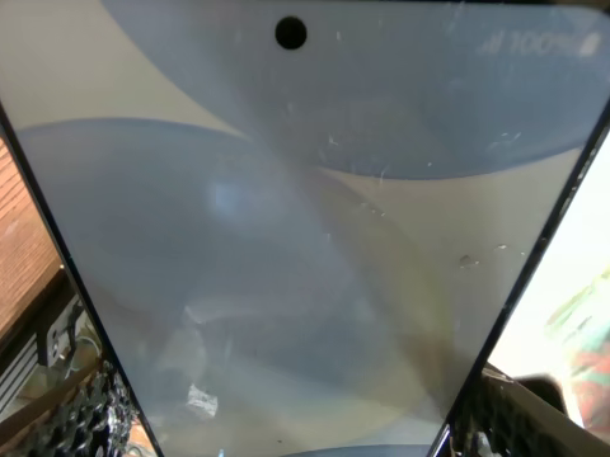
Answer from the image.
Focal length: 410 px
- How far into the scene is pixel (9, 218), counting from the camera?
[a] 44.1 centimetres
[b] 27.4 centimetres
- b
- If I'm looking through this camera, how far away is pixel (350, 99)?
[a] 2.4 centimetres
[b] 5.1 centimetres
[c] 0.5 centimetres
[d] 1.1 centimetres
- b
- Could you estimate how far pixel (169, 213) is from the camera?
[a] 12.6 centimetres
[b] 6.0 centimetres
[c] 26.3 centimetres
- b
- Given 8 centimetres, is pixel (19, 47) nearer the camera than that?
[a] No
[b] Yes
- b
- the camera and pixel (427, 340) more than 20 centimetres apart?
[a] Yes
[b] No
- b
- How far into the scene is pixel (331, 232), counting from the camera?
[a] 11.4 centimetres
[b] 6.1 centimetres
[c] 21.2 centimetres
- b
